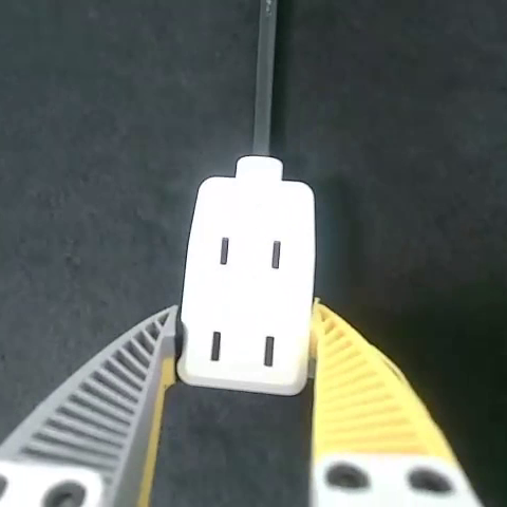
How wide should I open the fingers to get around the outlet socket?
2.7 cm
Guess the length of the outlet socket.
5.1 cm
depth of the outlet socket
10.1 cm
